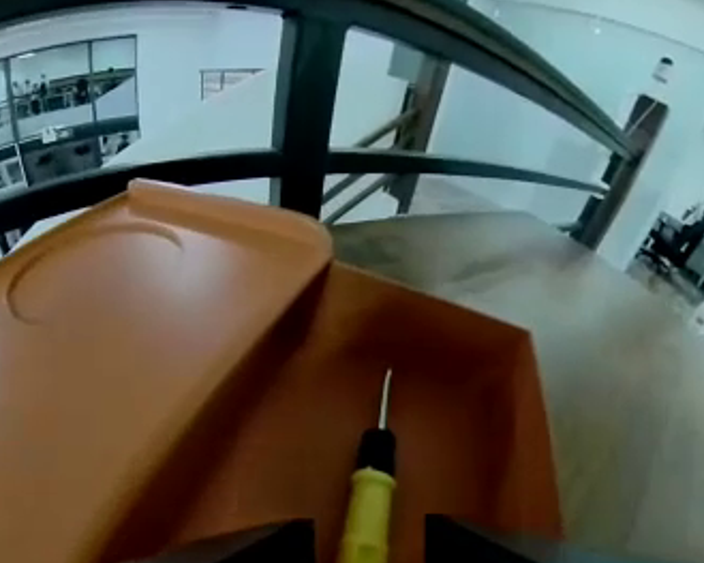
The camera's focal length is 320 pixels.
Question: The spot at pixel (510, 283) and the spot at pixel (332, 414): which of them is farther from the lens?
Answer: The spot at pixel (510, 283), I'd say.

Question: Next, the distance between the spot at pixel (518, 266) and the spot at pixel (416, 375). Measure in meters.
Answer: Best guess: 0.262 metres.

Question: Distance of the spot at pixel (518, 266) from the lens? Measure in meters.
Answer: It's roughly 0.366 metres from the lens.

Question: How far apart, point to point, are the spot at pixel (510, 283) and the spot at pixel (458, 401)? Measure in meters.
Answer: Somewhere around 0.202 metres.

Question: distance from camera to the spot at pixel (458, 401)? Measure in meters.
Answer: The depth is 0.163 metres.

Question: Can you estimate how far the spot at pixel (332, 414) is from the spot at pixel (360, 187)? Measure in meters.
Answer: 2.271 metres or so.

